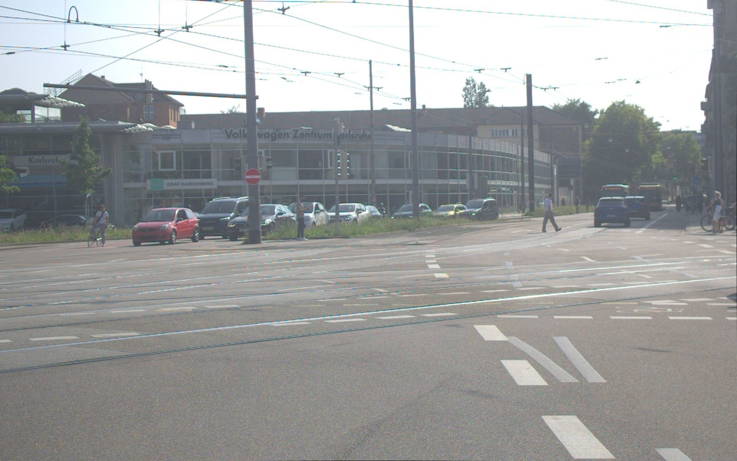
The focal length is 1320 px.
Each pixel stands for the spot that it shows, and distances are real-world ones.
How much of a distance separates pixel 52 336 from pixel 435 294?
7.21 metres

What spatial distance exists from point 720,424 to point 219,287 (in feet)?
49.3

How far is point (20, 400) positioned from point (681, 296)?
11593 millimetres

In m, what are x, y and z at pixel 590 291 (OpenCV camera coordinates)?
(3.51, 1.02, 20.54)

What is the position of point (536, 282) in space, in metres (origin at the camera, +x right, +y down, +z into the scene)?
(2.95, 0.97, 22.70)

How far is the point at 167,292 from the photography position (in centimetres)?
2227

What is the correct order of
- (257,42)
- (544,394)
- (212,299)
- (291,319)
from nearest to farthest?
1. (544,394)
2. (291,319)
3. (212,299)
4. (257,42)

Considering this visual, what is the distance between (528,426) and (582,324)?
6692 mm

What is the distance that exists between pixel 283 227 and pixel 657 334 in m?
38.8

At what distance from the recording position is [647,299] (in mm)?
18664

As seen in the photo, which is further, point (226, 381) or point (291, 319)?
point (291, 319)

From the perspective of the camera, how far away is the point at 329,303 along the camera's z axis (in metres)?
18.7

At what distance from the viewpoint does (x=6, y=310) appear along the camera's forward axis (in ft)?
61.5

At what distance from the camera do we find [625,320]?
16.0m

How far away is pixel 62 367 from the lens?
38.4 ft

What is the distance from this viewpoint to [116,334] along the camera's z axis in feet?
49.0

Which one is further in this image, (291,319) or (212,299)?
(212,299)

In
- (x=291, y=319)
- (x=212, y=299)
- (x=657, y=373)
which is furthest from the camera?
(x=212, y=299)

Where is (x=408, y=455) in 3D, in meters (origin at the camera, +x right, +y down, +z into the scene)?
(0.26, 1.41, 8.16)

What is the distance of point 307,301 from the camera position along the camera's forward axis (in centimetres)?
1929

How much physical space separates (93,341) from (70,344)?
278 millimetres

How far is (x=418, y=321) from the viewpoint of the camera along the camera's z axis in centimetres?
1579

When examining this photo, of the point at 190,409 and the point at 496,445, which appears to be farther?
the point at 190,409
